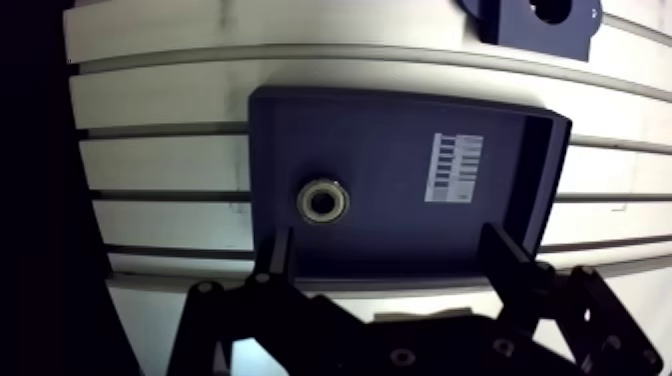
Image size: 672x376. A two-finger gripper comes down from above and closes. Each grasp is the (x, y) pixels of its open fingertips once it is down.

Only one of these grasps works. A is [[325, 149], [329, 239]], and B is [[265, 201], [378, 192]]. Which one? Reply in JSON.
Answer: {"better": "A", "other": "blocked"}

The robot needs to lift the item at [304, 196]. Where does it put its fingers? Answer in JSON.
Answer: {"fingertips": [[282, 197], [363, 196]]}

